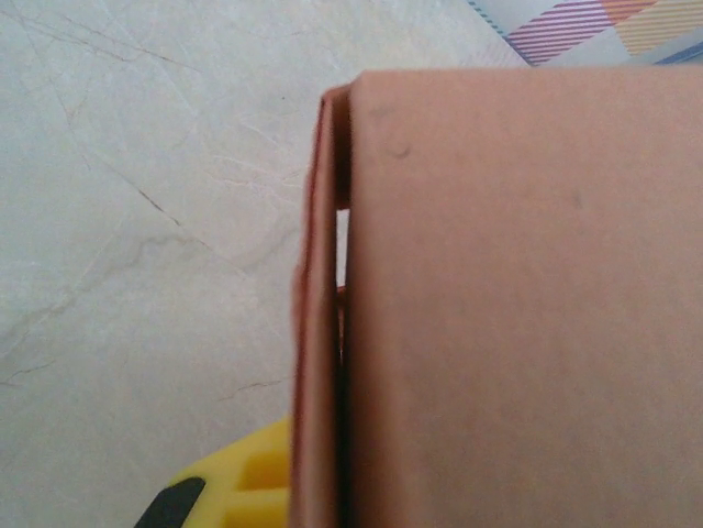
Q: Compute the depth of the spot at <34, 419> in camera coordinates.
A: From where the picture was taken, the spot at <34, 419> is about 114 mm away.
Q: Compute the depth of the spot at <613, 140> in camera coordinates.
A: From where the picture was taken, the spot at <613, 140> is about 61 mm away.
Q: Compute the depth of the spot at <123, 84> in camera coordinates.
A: From where the picture was taken, the spot at <123, 84> is about 149 mm away.
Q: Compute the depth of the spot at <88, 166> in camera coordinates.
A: From where the picture was taken, the spot at <88, 166> is about 136 mm away.
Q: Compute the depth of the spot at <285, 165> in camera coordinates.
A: From where the picture was taken, the spot at <285, 165> is about 196 mm away.
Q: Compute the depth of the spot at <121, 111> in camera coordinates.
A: From where the picture was taken, the spot at <121, 111> is about 147 mm away.
